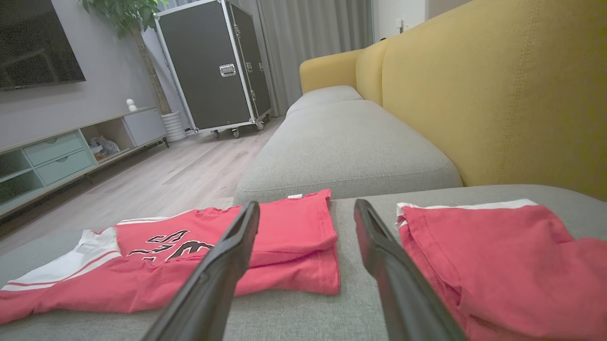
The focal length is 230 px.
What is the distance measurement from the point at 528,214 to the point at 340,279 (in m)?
0.201

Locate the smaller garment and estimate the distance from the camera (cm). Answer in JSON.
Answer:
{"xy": [497, 255], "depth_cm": 18.3}

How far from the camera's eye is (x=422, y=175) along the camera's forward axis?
515 mm

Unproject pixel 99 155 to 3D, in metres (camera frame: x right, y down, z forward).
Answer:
(-1.886, -0.308, 2.095)

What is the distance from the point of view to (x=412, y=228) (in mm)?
225

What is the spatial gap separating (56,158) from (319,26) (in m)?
3.120

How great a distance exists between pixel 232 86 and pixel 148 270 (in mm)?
2471

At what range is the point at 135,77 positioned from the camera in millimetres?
2825

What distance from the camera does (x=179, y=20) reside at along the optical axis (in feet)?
7.020

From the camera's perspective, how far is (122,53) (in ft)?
8.724

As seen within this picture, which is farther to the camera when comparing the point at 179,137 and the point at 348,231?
the point at 179,137

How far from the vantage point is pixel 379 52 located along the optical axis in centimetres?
139.1

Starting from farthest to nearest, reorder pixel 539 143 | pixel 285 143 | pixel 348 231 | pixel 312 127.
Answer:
pixel 312 127, pixel 285 143, pixel 539 143, pixel 348 231

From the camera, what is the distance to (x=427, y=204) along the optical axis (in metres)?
0.338

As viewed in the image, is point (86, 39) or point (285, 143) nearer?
point (285, 143)

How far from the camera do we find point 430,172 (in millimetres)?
518

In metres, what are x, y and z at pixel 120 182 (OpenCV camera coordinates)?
(-1.538, -0.053, 1.924)

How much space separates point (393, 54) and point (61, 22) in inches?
116.70
